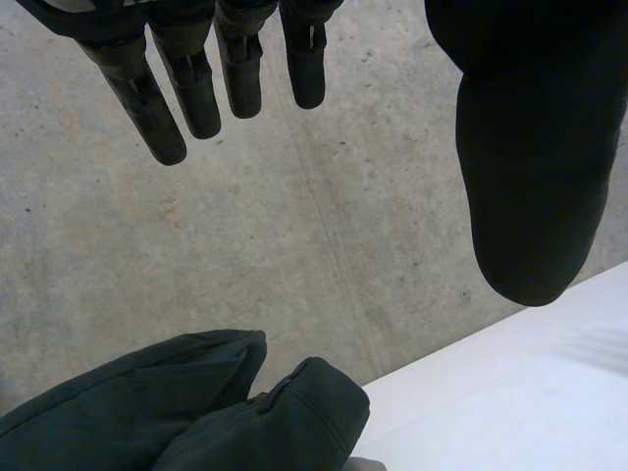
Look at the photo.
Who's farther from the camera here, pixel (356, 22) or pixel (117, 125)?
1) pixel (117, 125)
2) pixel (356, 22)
2)
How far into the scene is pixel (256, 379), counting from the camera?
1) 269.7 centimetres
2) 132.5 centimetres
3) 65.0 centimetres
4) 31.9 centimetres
3)
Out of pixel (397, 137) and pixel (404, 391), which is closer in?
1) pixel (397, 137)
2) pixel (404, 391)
2)
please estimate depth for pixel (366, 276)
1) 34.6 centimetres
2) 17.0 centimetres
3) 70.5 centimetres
3)
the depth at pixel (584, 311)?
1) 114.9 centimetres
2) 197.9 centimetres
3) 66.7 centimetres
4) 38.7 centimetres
3)
